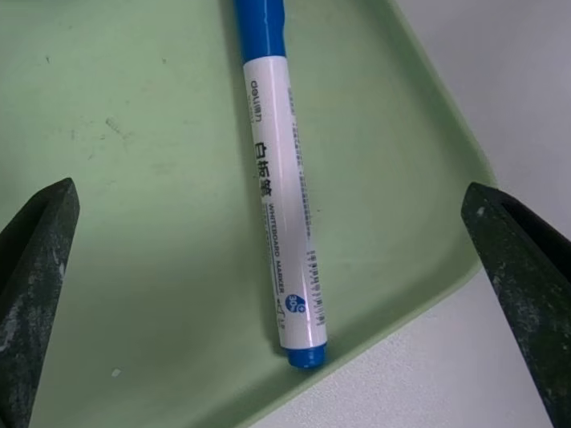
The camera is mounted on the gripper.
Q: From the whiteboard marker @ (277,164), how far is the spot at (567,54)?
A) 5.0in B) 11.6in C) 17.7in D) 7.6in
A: A)
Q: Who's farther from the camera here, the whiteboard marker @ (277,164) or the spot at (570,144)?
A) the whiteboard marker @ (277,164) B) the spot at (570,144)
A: B)
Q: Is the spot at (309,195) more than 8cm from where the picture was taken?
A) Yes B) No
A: A)
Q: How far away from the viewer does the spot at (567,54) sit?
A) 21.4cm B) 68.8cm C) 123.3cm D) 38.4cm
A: A)
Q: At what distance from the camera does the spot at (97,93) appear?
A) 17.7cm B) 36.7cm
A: A)
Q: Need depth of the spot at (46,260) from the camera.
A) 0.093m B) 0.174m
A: A)
